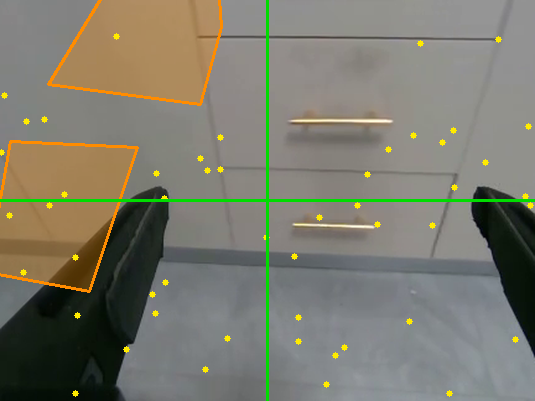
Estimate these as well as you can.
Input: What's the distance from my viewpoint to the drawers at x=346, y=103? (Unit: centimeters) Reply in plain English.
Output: Roughly 61.7 cm.
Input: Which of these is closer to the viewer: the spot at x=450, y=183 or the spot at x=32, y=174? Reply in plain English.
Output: The spot at x=450, y=183 is closer.
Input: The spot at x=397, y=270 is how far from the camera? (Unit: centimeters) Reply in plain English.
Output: The spot at x=397, y=270 sits about 86.5 cm away.
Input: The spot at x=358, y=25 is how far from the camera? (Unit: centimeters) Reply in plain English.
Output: 53.4 cm from the camera.
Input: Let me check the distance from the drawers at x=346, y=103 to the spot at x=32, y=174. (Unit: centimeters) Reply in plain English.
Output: It's about 61.9 cm.
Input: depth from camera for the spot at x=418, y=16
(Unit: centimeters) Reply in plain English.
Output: Estimated at 51.7 cm.
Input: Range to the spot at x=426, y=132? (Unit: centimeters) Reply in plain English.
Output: Roughly 63.3 cm.
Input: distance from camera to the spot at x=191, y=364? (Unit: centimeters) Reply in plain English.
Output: Approximately 74.2 cm.
